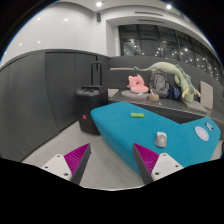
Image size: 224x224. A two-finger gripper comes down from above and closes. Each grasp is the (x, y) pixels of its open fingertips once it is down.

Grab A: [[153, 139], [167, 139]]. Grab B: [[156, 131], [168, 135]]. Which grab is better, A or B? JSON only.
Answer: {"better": "A", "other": "misses"}

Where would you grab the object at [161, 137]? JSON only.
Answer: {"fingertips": [[153, 139], [167, 140]]}

